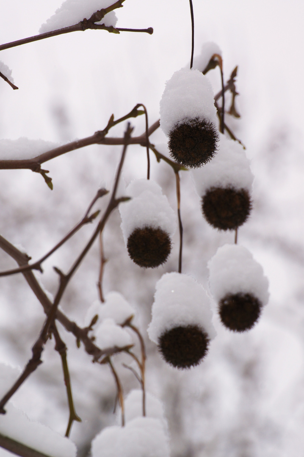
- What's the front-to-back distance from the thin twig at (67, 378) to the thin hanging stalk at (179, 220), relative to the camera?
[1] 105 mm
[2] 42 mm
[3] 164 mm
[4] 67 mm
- [2]
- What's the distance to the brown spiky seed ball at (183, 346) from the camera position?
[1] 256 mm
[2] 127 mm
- [1]
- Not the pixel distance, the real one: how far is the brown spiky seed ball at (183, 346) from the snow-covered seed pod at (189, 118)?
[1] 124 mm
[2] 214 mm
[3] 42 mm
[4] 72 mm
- [1]
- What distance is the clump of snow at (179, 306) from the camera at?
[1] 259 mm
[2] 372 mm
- [1]
